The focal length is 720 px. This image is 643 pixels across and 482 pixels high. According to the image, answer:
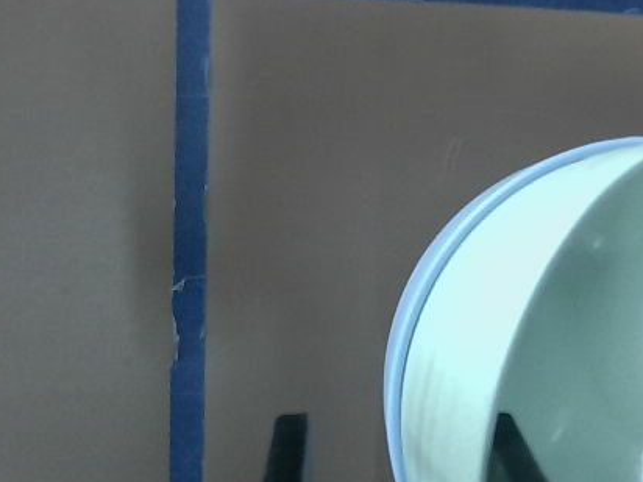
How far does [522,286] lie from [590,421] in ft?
0.32

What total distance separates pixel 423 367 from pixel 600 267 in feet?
0.27

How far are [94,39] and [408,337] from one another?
0.407ft

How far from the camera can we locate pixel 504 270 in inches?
5.93

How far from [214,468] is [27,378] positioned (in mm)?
63

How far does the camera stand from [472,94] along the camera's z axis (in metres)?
0.23

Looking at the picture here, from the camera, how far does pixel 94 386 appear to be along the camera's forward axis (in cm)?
22.1

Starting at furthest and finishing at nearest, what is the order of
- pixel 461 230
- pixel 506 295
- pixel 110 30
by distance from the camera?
pixel 110 30 > pixel 461 230 > pixel 506 295

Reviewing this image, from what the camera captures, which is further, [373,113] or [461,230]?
[373,113]

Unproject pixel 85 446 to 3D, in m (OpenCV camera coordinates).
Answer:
(-0.071, 0.062, 0.223)

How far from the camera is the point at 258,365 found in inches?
9.01

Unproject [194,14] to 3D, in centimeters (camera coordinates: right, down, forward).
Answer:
(-3.8, -6.7, 21.2)

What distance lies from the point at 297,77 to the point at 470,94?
0.06 m

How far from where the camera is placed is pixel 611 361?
0.22 meters

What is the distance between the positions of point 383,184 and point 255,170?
0.04m

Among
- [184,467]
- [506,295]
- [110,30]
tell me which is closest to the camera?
[506,295]

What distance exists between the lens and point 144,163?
0.21 m

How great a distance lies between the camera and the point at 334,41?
22.0 cm

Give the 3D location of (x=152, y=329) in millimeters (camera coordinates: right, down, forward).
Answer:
(-51, 27, 222)

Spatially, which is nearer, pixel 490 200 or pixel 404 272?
pixel 490 200

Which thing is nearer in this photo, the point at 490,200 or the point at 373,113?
the point at 490,200

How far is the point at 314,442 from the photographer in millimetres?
235

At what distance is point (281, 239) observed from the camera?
0.23 metres
